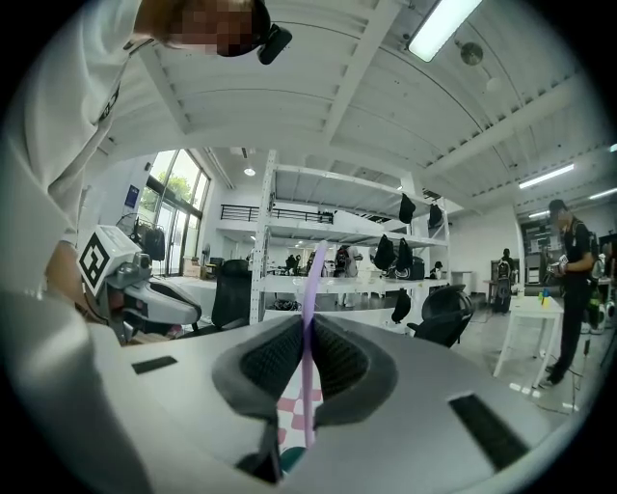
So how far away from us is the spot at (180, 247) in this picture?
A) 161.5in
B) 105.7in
A
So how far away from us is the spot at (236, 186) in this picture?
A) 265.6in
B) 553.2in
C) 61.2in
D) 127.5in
A
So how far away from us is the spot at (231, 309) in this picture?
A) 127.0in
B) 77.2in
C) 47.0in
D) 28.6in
C
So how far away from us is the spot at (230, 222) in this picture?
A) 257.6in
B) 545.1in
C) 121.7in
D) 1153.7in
A
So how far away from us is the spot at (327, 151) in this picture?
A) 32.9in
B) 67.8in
B
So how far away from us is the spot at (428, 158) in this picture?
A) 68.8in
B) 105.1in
A
